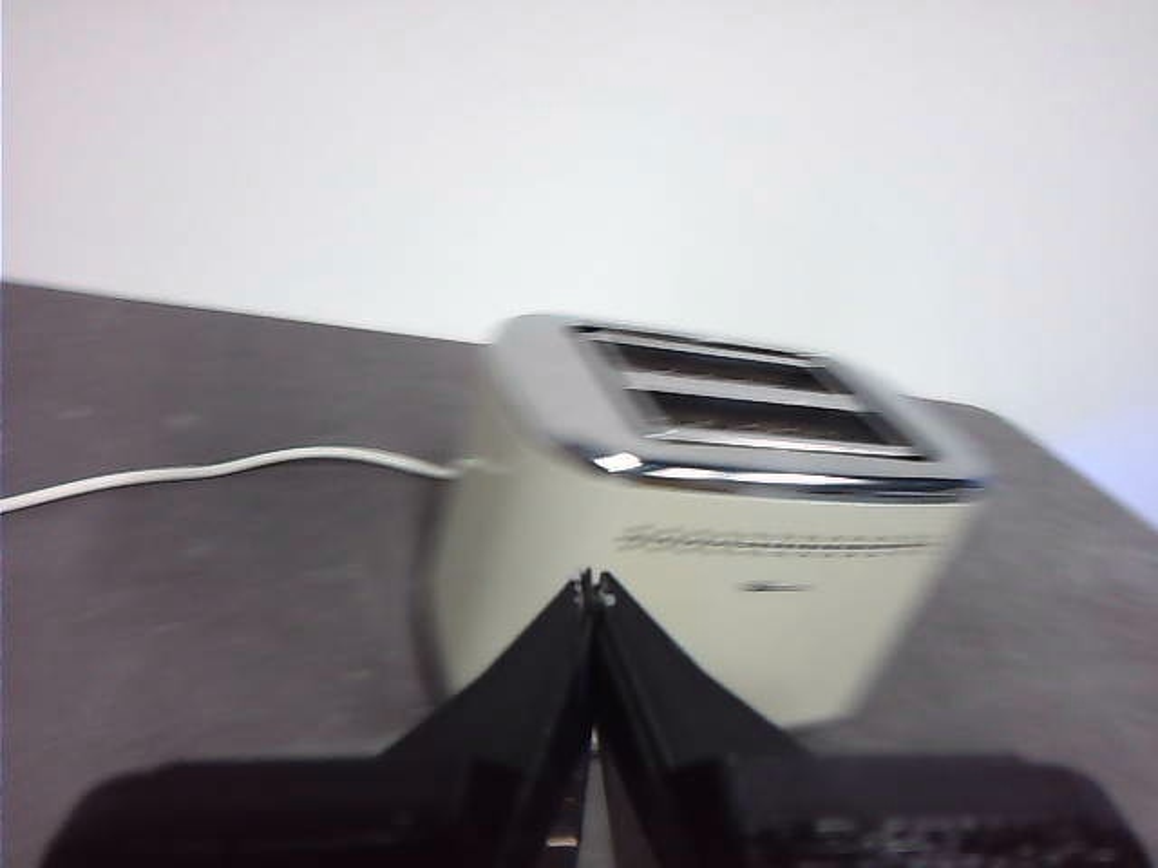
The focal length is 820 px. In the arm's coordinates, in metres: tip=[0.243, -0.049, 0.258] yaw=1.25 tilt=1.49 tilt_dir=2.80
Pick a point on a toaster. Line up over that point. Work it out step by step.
Toaster: at (724, 525)
Spot straight below the gripper: below the picture
Gap right in the picture ≈ 0.078 m
Gap up in the picture ≈ 0.179 m
Picture right, in the arm's axes = (cos(yaw), sin(yaw)) = (cos(1.25), sin(1.25)) = (0.315, 0.949)
Picture up, in the arm's axes = (-sin(yaw), cos(yaw)) = (-0.949, 0.315)
Move = gap right × picture right + gap up × picture up = 0.078 × (0.315, 0.949) + 0.179 × (-0.949, 0.315) = (-0.145, 0.130) m
New position = tip + move = (0.243, -0.049) + (-0.145, 0.130) = (0.098, 0.081) m
Length of the move = √((-0.145)² + 0.130²) = 0.195 m
Already lined up (within 0.02 m)? 0.195 ≥ 0.02, so no
